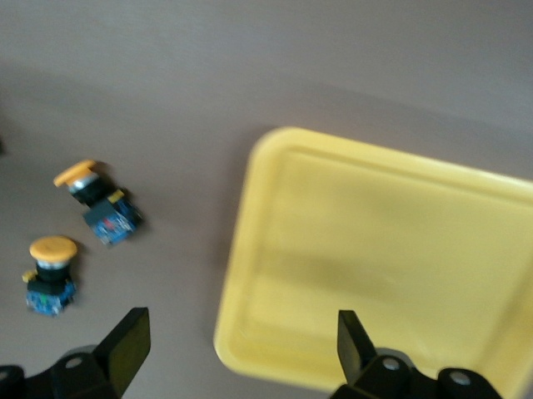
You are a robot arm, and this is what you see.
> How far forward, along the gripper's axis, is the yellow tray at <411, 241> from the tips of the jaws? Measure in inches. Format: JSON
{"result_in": 6.3}
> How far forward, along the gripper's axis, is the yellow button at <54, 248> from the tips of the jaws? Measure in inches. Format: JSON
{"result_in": 6.0}
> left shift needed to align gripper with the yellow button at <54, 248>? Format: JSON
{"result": true}
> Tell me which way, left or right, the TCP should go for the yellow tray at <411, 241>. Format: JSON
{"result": "right"}
